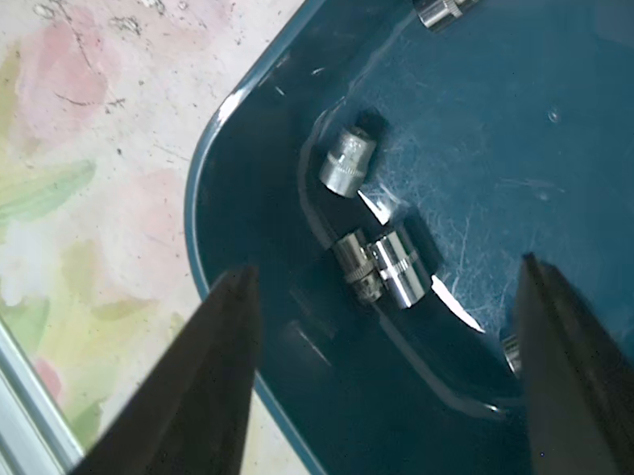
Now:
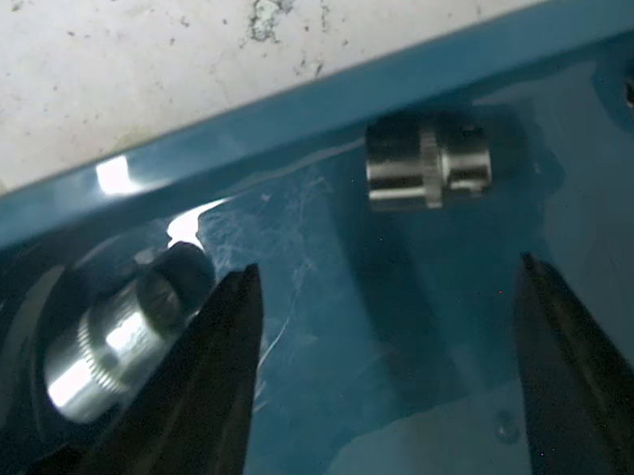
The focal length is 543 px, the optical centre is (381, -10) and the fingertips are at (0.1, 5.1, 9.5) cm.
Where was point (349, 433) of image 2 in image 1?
[477, 156]
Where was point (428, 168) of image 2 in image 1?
out of view
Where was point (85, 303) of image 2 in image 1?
[326, 151]
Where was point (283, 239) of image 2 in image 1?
[404, 79]
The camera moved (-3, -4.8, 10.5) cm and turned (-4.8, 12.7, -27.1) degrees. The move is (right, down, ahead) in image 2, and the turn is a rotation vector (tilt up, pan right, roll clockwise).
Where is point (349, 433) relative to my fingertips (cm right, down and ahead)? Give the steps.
Match in image 1: (477, 156)
Lens distortion: small
With the camera's turn undone = (477, 156) rotated by (4.8, -12.7, 27.1) degrees = (286, 106)
Parallax in y = 106 − 433 = -327 px
Pixels from centre = 106 − (-10) = 116 px
Depth = (focal length × move down − pixels from centre × move ahead) / parallax = (543 × (-4.8) − 116 × 10.5) / (-327) = (-2606.4 − 1218) / (-327) = -3824.4 / (-327) = 11.7 cm
Right of the camera ≈ -0.7 cm
Down from the camera ≈ 8.9 cm
From the fingertips = (right, down, depth) − fingertips = (-0.7, 8.9, 11.7) − (0.1, 5.1, 9.5) = (-0.8, 3.8, 2.2) cm
Would closing now pinch that exact spot? no
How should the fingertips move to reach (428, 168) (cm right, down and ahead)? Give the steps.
Match in image 1: out of view, so can't triangulate
Depth by eye ≈ 11.0 cm
Right of the camera ≈ 1.0 cm
Down from the camera ≈ 3.4 cm
From the fingertips = (right, down, depth) − fingertips = (1.0, 3.4, 11.0) − (0.1, 5.1, 9.5) = (0.9, -1.7, 1.5) cm
Would closing now pinch that exact spot? no
